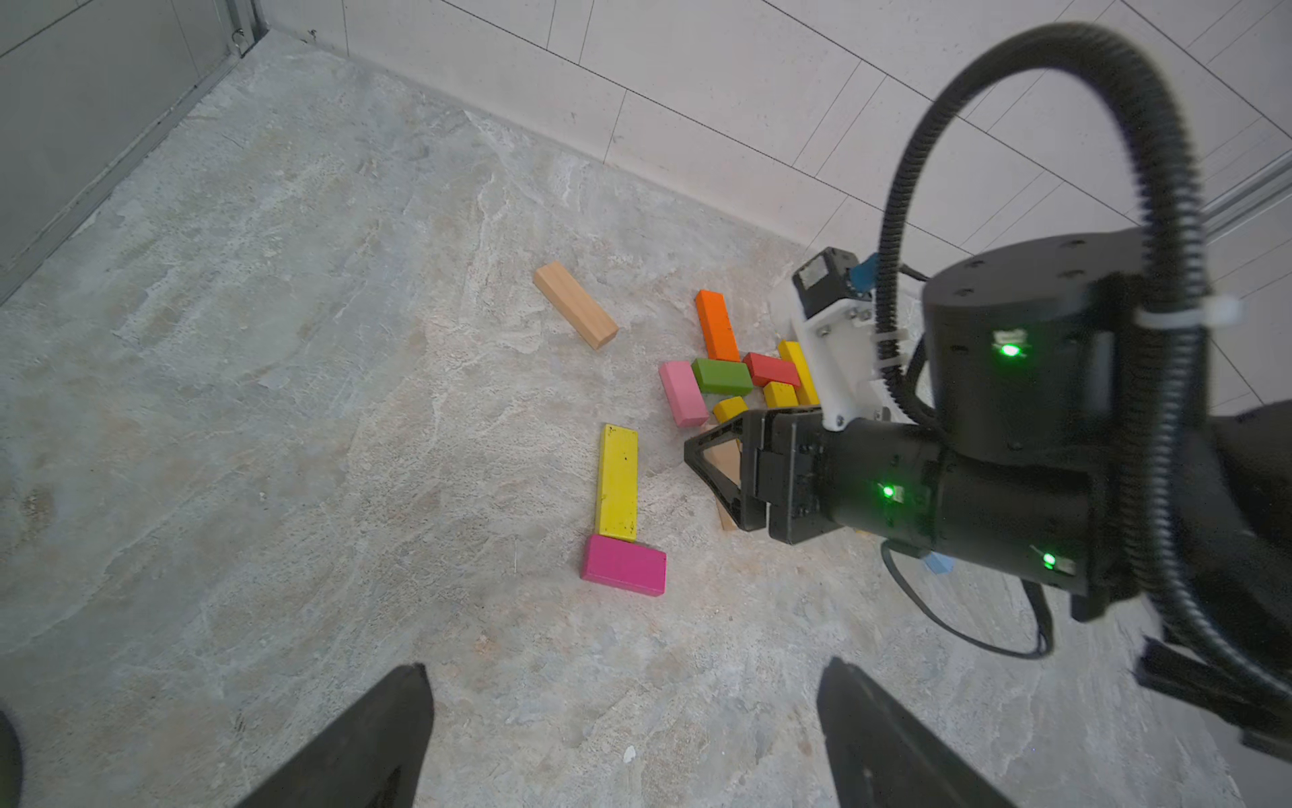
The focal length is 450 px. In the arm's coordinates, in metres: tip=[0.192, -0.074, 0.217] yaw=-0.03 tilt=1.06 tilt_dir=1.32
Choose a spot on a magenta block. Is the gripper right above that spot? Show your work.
Magenta block: at (626, 565)
Spot straight below the gripper: (495, 704)
Error right in the image ≈ 0.075 m
Error up in the image ≈ 0.078 m
Image right, in the arm's axes = (cos(yaw), sin(yaw)) = (cos(-0.03), sin(-0.03)) = (1.000, -0.030)
Image up, in the arm's axes = (-sin(yaw), cos(yaw)) = (0.030, 1.000)
Move = error right * image right + error up * image up = 0.075 * (1.000, -0.030) + 0.078 * (0.030, 1.000) = (0.077, 0.076) m
Target = tip + move = (0.192, -0.074) + (0.077, 0.076) = (0.269, 0.002) m
Distance to move = sqrt(0.077^2 + 0.076^2) = 0.108 m
Lined up (within 0.02 m)? 0.108 >= 0.02, so no
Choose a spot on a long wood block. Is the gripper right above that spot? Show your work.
Long wood block: at (554, 279)
Spot straight below the gripper: (495, 704)
Error right in the image ≈ 0.003 m
Error up in the image ≈ 0.309 m
Image right, in the arm's axes = (cos(yaw), sin(yaw)) = (cos(-0.03), sin(-0.03)) = (1.000, -0.030)
Image up, in the arm's axes = (-sin(yaw), cos(yaw)) = (0.030, 1.000)
Move = error right * image right + error up * image up = 0.003 * (1.000, -0.030) + 0.309 * (0.030, 1.000) = (0.012, 0.309) m
Target = tip + move = (0.192, -0.074) + (0.012, 0.309) = (0.204, 0.235) m
Distance to move = sqrt(0.012^2 + 0.309^2) = 0.309 m
Lined up (within 0.02 m)? 0.309 >= 0.02, so no
